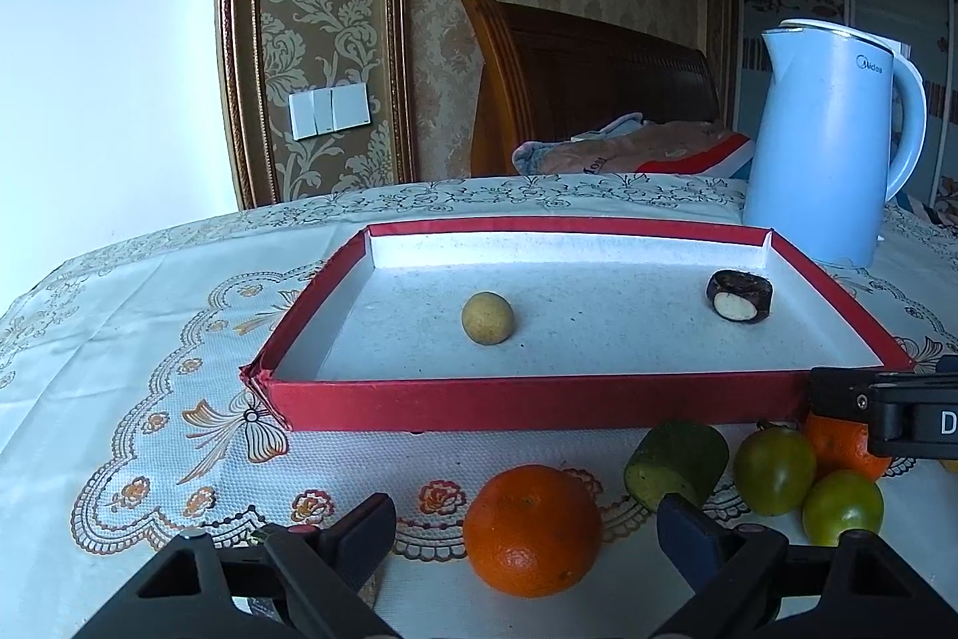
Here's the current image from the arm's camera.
If the pale blue kettle and the small tan round fruit seen at (486, 312) swapped places, on which side of the pale blue kettle would the small tan round fruit seen at (486, 312) then be in the image, right or left?
=> Right.
The pale blue kettle gets reached by a sideways scan starting at the image centre if the scan goes which way, left or right?
=> Right.
